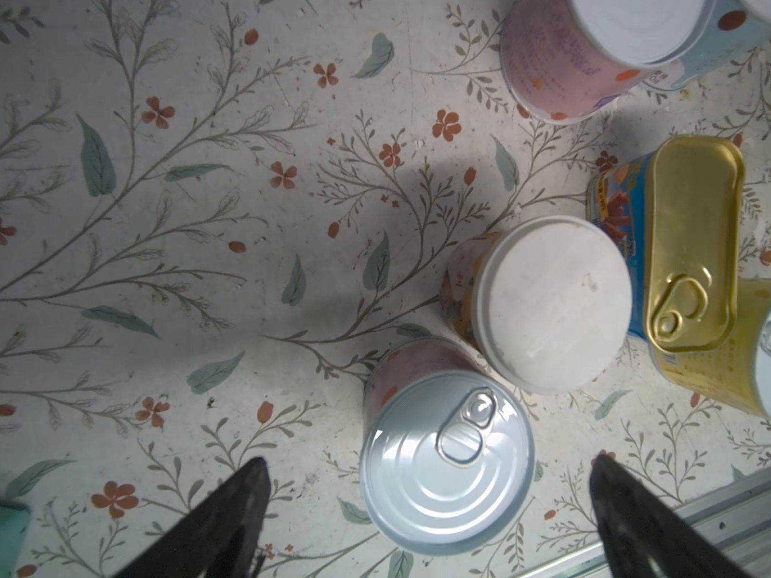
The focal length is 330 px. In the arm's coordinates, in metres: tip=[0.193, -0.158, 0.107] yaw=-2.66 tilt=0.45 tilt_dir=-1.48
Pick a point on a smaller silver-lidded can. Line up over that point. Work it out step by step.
Smaller silver-lidded can: at (448, 458)
Going straight down, the gripper lands at: (408, 420)
Offset right in the image ≈ 0.017 m
Offset up in the image ≈ -0.018 m
Image right, in the arm's axes = (cos(yaw), sin(yaw)) = (cos(-2.66), sin(-2.66)) = (-0.886, -0.463)
Image up, in the arm's axes = (-sin(yaw), cos(yaw)) = (0.463, -0.886)
Move = offset right × image right + offset up × image up = 0.017 × (-0.886, -0.463) + (-0.018) × (0.463, -0.886) = (-0.023, 0.008) m
New position = tip + move = (0.193, -0.158) + (-0.023, 0.008) = (0.170, -0.150) m
Length of the move = √((-0.023)² + 0.008²) = 0.024 m
Lined up before moving (within 0.02 m)? 0.024 ≥ 0.02, so no
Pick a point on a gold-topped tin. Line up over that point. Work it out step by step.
Gold-topped tin: at (663, 203)
Going straight down, the gripper lands at: (408, 420)
Offset right in the image ≈ 0.127 m
Offset up in the image ≈ 0.085 m
Image right, in the arm's axes = (cos(yaw), sin(yaw)) = (cos(-2.66), sin(-2.66)) = (-0.886, -0.463)
Image up, in the arm's axes = (-sin(yaw), cos(yaw)) = (0.463, -0.886)
Move = offset right × image right + offset up × image up = 0.127 × (-0.886, -0.463) + 0.085 × (0.463, -0.886) = (-0.073, -0.134) m
New position = tip + move = (0.193, -0.158) + (-0.073, -0.134) = (0.120, -0.292) m
Length of the move = √((-0.073)² + (-0.134)²) = 0.153 m
Lined up before moving (within 0.02 m)? 0.153 ≥ 0.02, so no
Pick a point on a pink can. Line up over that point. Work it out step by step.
Pink can: at (579, 49)
Going straight down, the gripper lands at: (408, 420)
Offset right in the image ≈ 0.076 m
Offset up in the image ≈ 0.143 m
Image right, in the arm's axes = (cos(yaw), sin(yaw)) = (cos(-2.66), sin(-2.66)) = (-0.886, -0.463)
Image up, in the arm's axes = (-sin(yaw), cos(yaw)) = (0.463, -0.886)
Move = offset right × image right + offset up × image up = 0.076 × (-0.886, -0.463) + 0.143 × (0.463, -0.886) = (-0.001, -0.162) m
New position = tip + move = (0.193, -0.158) + (-0.001, -0.162) = (0.192, -0.320) m
Length of the move = √((-0.001)² + (-0.162)²) = 0.162 m
Lined up before moving (within 0.02 m)? 0.162 ≥ 0.02, so no
